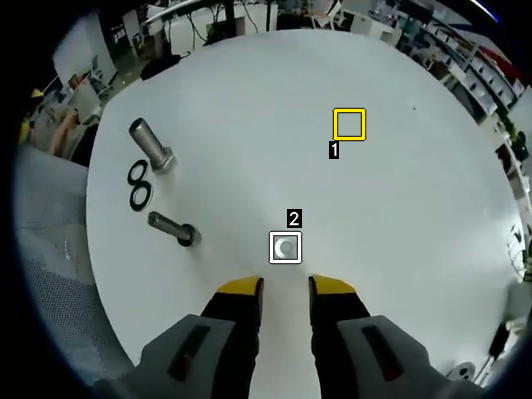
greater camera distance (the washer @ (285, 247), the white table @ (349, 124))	white table
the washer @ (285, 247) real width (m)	0.018
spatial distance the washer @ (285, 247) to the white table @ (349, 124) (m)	0.169
